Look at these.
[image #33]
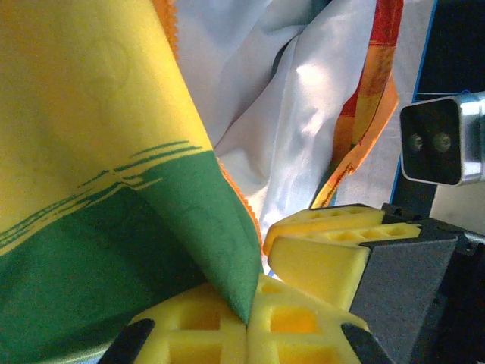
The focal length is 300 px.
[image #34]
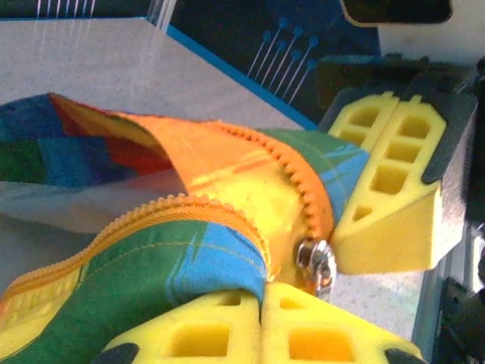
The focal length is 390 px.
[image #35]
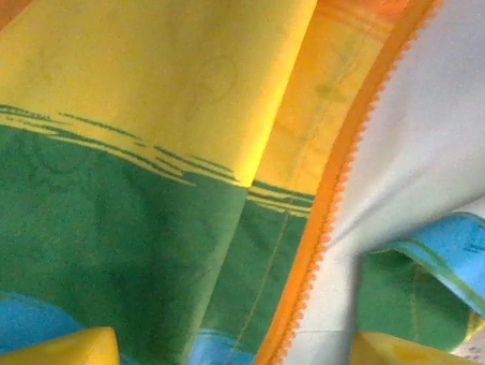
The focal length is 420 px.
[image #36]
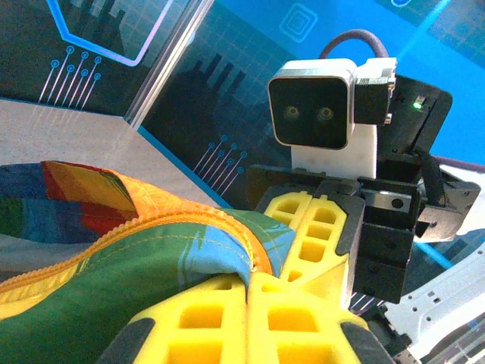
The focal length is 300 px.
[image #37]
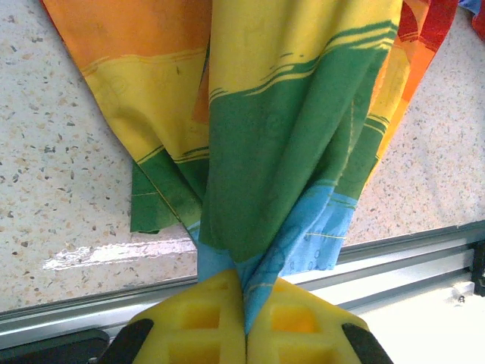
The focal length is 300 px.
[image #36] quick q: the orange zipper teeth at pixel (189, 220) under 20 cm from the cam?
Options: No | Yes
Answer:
Yes
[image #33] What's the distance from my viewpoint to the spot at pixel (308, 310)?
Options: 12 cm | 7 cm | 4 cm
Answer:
7 cm
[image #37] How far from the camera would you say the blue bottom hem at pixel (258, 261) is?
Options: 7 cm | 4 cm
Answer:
7 cm
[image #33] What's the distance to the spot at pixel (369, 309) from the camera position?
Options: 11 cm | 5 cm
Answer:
11 cm
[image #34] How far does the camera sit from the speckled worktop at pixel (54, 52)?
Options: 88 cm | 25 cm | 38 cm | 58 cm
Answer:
58 cm
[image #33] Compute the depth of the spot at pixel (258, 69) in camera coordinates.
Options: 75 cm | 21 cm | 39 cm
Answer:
21 cm
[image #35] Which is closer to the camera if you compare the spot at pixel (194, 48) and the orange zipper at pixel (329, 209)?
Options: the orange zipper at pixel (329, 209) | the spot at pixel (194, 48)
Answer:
the spot at pixel (194, 48)
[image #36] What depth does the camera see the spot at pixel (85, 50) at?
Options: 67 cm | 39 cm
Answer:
67 cm
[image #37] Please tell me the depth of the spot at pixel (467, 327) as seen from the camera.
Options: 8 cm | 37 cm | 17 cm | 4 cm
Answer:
37 cm
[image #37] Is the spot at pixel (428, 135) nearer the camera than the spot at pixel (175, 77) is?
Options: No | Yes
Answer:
No
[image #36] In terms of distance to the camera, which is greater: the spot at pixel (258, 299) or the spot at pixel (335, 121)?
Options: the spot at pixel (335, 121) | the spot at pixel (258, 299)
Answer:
the spot at pixel (335, 121)
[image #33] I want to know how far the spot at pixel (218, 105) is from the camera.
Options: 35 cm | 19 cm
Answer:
19 cm
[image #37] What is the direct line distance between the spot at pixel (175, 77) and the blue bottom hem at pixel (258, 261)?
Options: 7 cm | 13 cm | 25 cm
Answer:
13 cm
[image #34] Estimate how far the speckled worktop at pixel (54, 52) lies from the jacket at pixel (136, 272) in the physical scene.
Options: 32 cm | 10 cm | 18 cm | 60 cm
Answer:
60 cm
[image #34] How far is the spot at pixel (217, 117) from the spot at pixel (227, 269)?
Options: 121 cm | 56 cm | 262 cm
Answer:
56 cm
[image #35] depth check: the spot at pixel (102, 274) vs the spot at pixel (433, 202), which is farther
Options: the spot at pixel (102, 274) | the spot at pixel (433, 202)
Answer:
the spot at pixel (433, 202)
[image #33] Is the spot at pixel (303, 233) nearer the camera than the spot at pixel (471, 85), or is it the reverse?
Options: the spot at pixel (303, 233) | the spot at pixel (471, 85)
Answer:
the spot at pixel (303, 233)
